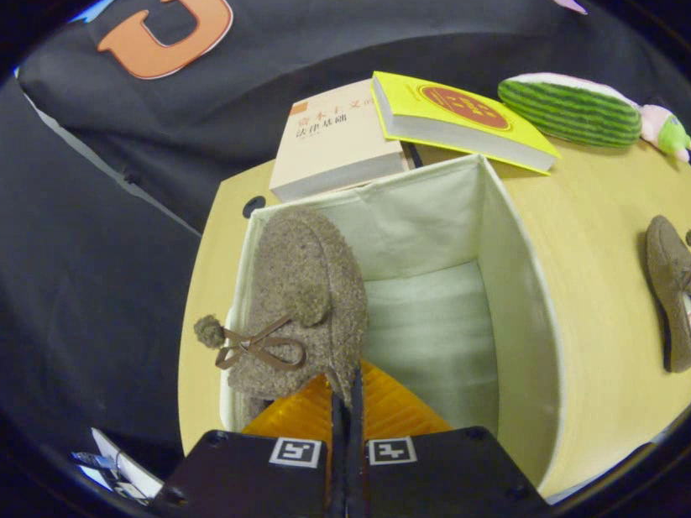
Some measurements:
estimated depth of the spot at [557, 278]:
24.1 cm
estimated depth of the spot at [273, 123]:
54.0 cm
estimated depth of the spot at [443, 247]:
25.4 cm
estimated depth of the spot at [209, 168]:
64.7 cm
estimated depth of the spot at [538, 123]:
30.1 cm
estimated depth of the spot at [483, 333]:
24.0 cm
